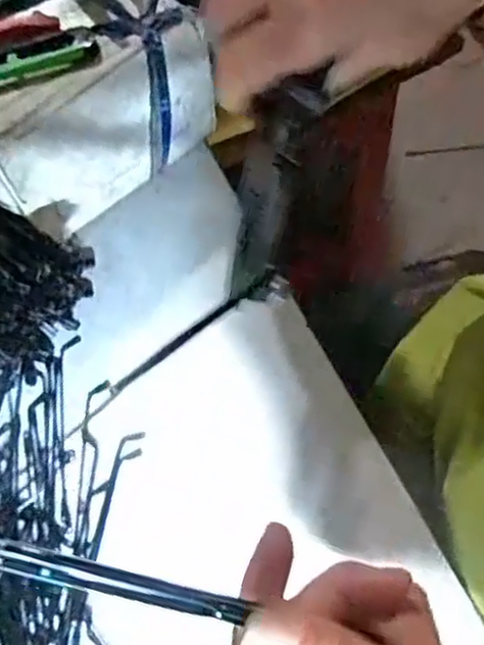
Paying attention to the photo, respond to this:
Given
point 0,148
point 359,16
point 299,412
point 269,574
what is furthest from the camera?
point 299,412

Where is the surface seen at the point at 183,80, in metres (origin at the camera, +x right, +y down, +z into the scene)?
(-0.029, -0.119, 0.345)

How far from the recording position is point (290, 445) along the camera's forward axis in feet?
1.098

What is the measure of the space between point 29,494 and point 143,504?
0.173 ft

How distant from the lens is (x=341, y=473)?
0.332 metres

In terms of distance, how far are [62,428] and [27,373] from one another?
3.3 cm

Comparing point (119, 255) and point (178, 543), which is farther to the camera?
point (119, 255)

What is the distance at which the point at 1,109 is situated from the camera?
12.97 inches

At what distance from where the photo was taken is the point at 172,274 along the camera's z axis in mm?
359

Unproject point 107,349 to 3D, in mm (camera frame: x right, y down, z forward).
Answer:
(-66, 13, 349)

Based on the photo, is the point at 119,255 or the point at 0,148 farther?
the point at 119,255

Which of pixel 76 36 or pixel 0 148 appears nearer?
pixel 0 148

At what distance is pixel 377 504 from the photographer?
1.071 feet

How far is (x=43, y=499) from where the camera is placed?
0.324m

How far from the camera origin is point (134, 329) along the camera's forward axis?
0.352 m

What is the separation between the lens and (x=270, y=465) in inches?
13.04

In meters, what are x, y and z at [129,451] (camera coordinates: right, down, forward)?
(-0.053, 0.060, 0.332)

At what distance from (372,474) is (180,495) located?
9.0 cm

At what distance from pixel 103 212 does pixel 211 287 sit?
7.2cm

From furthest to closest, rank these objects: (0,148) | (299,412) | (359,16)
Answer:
(299,412) → (0,148) → (359,16)

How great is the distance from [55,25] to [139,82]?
6.0 cm

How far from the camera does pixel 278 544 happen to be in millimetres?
234

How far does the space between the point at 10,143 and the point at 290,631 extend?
0.222m
